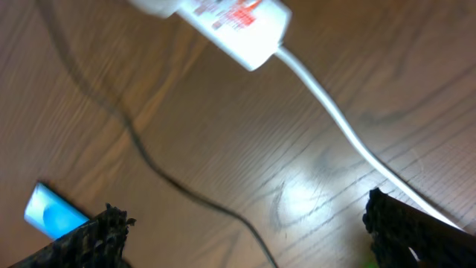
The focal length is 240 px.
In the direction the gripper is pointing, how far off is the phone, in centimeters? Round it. 20
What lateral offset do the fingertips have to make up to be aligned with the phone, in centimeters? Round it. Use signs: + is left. 28
